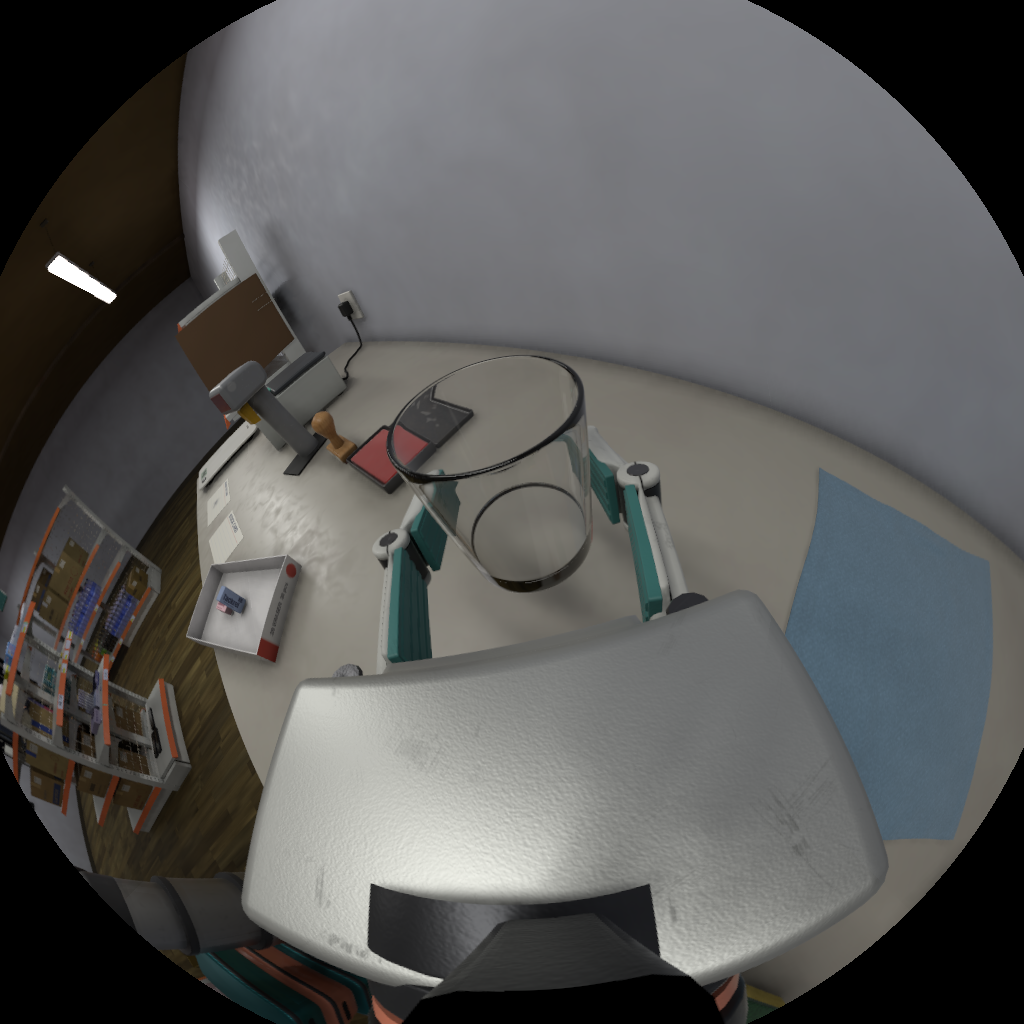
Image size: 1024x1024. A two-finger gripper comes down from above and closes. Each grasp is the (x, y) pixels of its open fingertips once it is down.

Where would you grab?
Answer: [[407, 496], [594, 421]]

